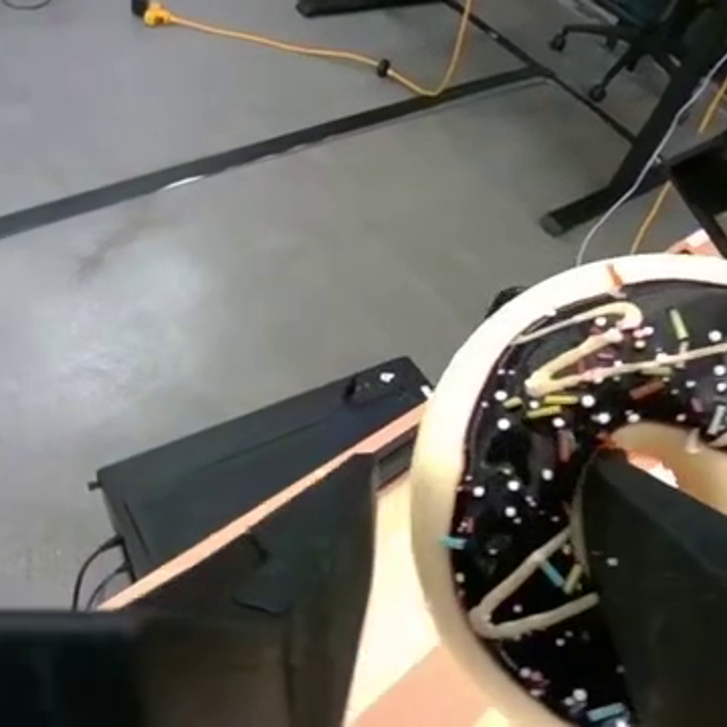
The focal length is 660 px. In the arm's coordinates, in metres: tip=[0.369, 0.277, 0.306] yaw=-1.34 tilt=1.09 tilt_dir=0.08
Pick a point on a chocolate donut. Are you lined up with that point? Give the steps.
Chocolate donut: at (530, 469)
Where the gripper would land if lowered straight down: (486, 484)
Offset right in the picture ≈ 0.008 m
Offset up in the picture ≈ 0.002 m
Picture right, in the arm's axes = (cos(yaw), sin(yaw)) = (cos(-1.34), sin(-1.34)) = (0.229, -0.973)
Picture up, in the arm's axes = (-sin(yaw), cos(yaw)) = (0.973, 0.229)
Move = offset right × picture right + offset up × picture up = 0.008 × (0.229, -0.973) + 0.002 × (0.973, 0.229) = (0.004, -0.007) m
Goal = tip + move = (0.369, 0.277) + (0.004, -0.007) = (0.373, 0.270) m
Length of the move = √(0.004² + (-0.007)²) = 0.008 m
Lined up (within 0.02 m)? 0.008 < 0.02, so yes
